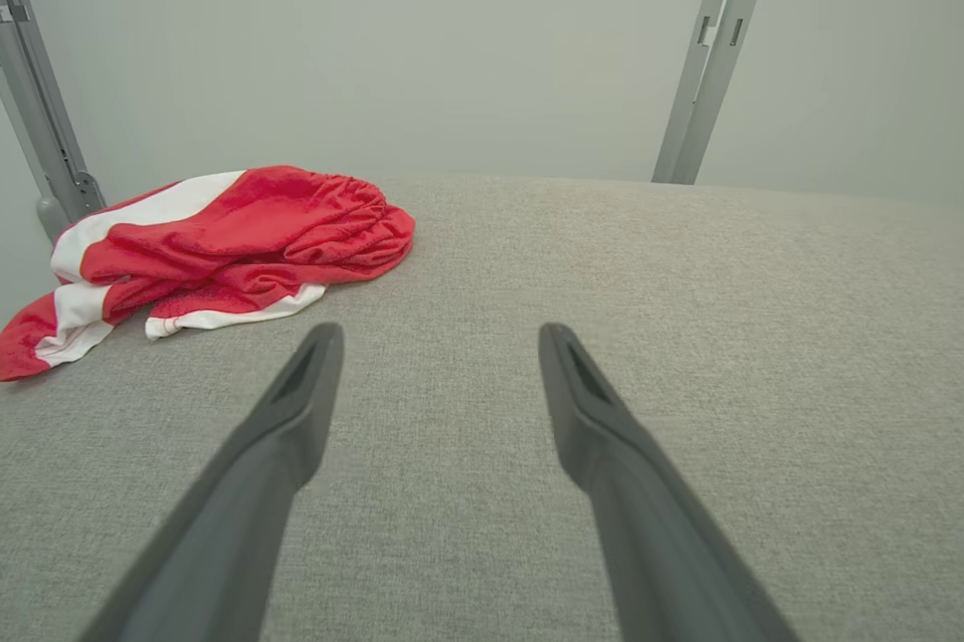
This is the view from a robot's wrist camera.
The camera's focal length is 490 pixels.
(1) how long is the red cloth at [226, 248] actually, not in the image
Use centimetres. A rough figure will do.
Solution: 22
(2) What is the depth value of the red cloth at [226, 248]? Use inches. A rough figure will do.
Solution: 12
